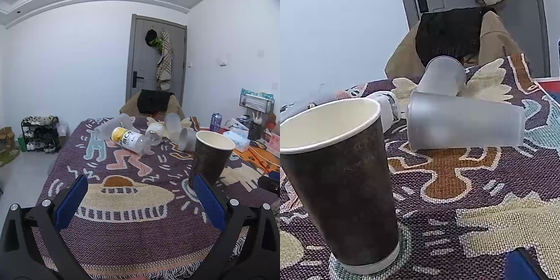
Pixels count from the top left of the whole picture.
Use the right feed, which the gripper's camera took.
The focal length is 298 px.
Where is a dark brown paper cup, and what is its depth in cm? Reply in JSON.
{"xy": [339, 181], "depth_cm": 19.3}
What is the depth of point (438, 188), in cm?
33.9
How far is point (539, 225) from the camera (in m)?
0.244
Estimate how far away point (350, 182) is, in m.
0.196
